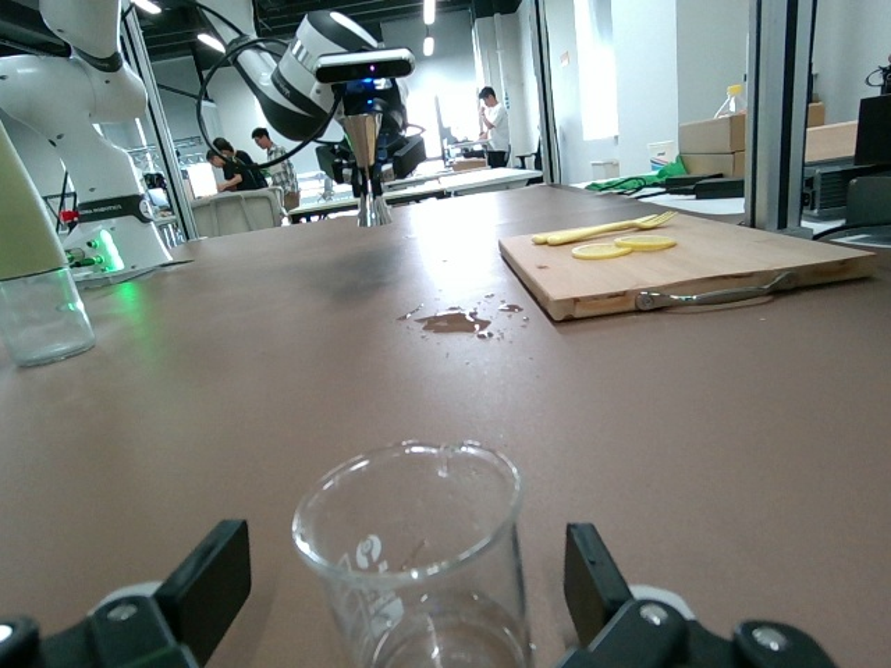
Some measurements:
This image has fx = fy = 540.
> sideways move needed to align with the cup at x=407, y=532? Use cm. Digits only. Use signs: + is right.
-0.3
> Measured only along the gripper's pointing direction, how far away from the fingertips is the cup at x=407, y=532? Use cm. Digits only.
1.4
